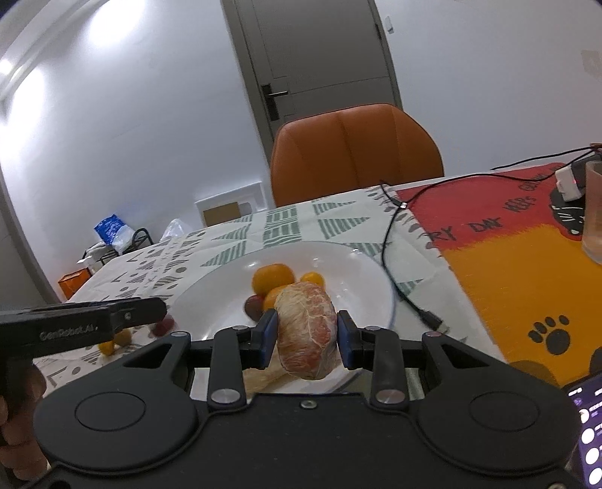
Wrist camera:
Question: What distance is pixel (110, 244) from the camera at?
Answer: 1.61 meters

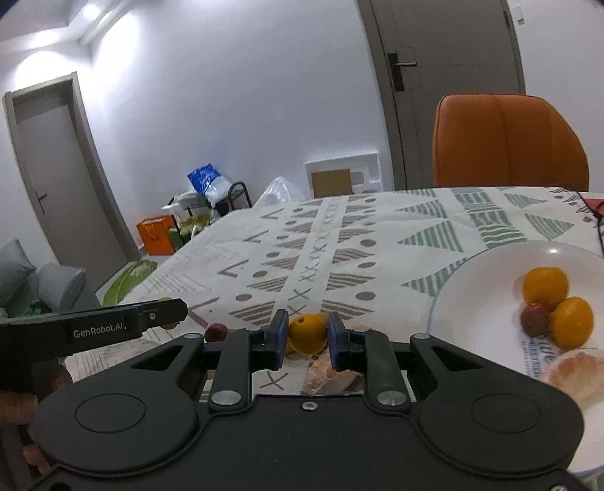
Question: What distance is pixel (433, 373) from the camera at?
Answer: 0.07 meters

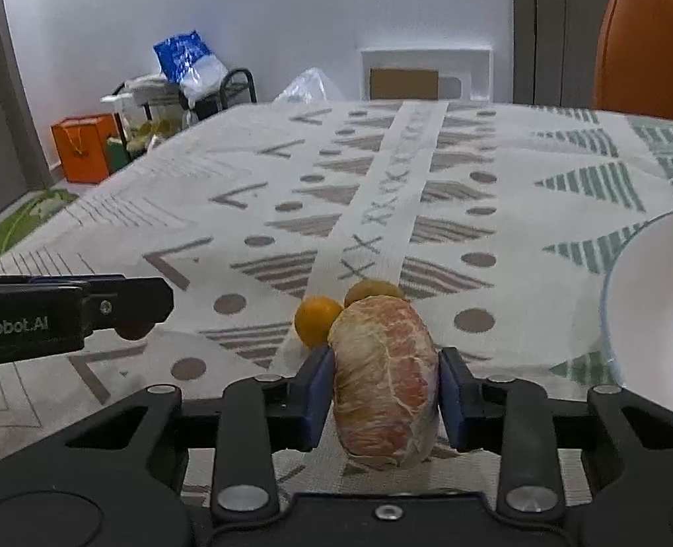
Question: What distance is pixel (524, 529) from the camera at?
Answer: 0.05 meters

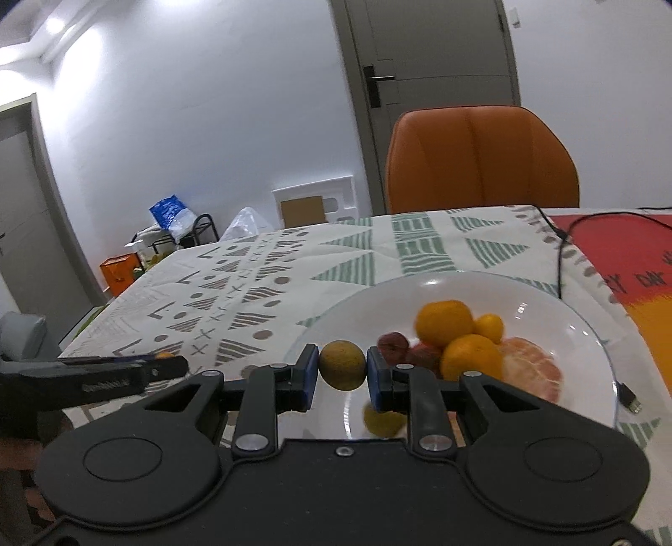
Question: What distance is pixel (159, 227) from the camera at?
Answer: 1.78 meters

